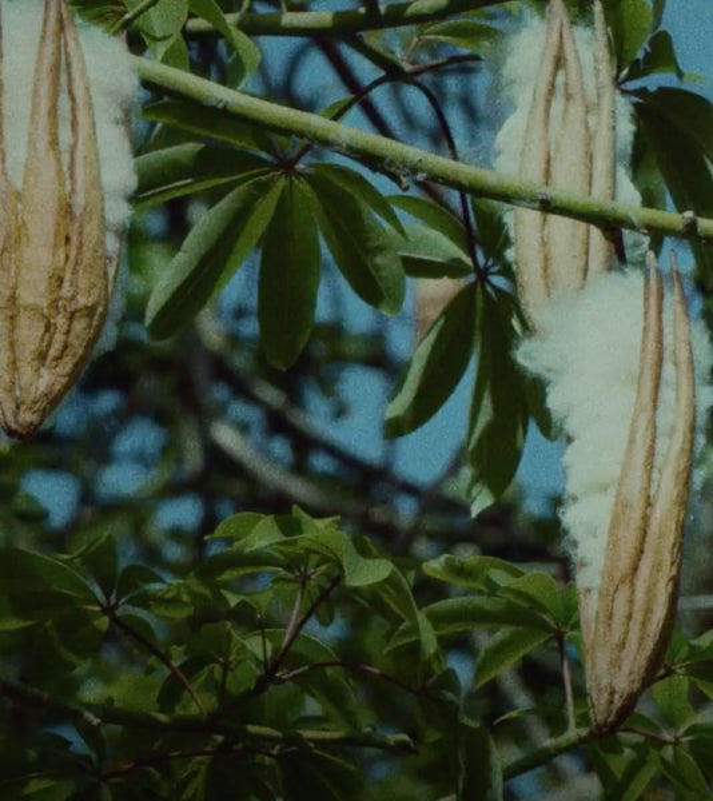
* **range the green stem at (550,750) to the ridged pod husk at (642,523):** 8.8in
* **the fluffy kapok fiber at (518,108) span across:** 2.0in
* **farther target (the ridged pod husk at (642,523), the leaf stem at (159,657)):** The leaf stem
* **the palmate leaf at (494,405) camera distance:** 46.4in
* **3D dist the fluffy kapok fiber at (518,108) to the palmate leaf at (494,405):** 6.8in
* **the green stem at (550,750) width:** 0.3in
